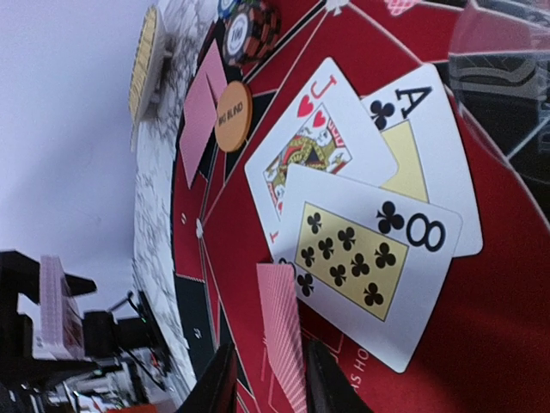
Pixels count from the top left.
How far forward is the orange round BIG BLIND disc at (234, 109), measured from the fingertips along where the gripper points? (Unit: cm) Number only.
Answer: 13.4
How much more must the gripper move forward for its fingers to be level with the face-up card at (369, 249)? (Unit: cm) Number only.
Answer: 2.7
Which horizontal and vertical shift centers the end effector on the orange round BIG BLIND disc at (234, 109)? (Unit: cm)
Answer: left by 2.3, then up by 6.1
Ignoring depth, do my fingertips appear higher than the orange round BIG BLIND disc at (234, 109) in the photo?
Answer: no
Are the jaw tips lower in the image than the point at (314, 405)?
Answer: no
